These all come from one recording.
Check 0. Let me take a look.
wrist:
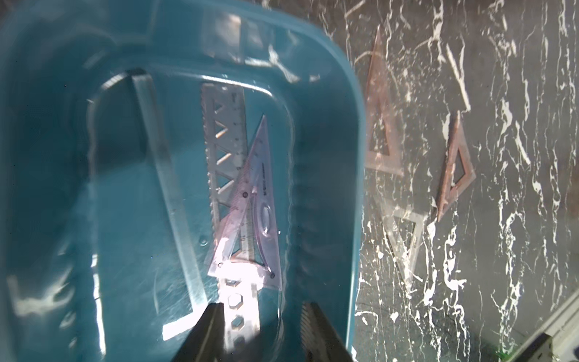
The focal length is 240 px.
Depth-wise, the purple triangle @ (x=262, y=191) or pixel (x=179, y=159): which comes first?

Pixel (x=179, y=159)

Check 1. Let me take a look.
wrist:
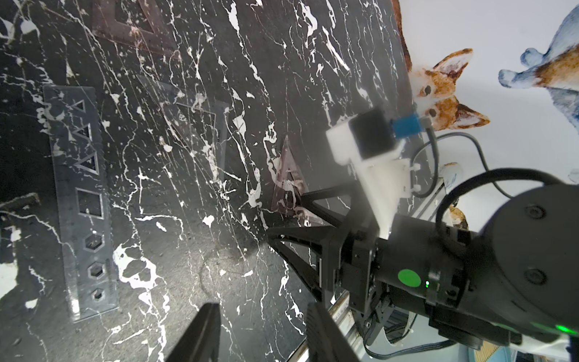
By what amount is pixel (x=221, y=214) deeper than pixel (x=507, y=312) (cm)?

7.8 centimeters

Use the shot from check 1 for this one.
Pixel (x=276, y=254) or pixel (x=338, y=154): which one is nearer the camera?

Pixel (x=338, y=154)

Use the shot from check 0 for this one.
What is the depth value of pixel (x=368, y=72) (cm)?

23.3 centimeters

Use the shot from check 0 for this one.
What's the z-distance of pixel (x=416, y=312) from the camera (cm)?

30.0 centimeters

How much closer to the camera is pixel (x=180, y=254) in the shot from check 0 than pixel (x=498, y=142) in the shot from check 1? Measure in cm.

36.1 centimeters

